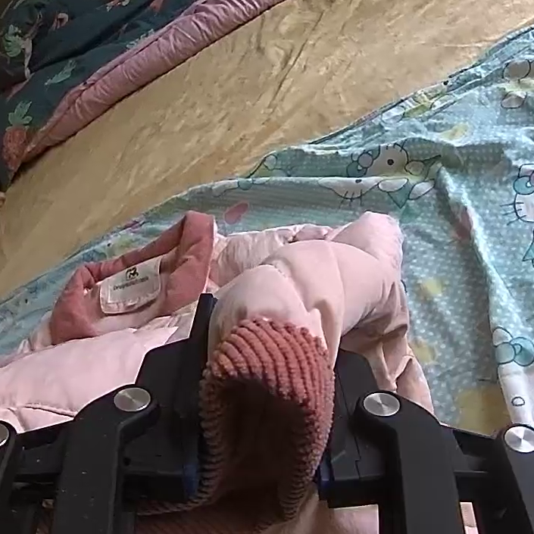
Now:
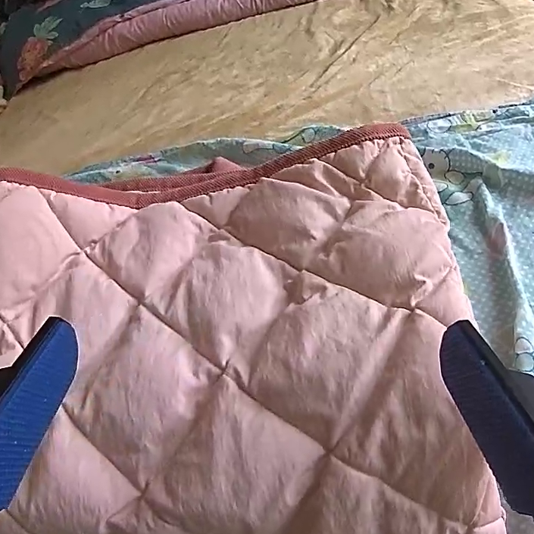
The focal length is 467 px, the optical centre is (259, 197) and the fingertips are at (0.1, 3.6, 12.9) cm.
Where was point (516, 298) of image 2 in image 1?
[488, 284]
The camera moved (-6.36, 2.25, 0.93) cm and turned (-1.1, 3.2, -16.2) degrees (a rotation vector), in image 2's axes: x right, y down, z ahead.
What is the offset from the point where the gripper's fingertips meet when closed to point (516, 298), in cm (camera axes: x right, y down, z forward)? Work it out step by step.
In image 1: (488, 284)
Lens distortion: too large to triangulate
Depth by eye: about 28.7 cm
Right of the camera: about 18.1 cm
Down from the camera: about 7.2 cm
From the fingertips = (right, down, depth) - fingertips = (18.1, 7.2, 28.7) - (0.1, 3.6, 12.9) = (18.0, 3.6, 15.8) cm
Is that point where the fingertips would close? no
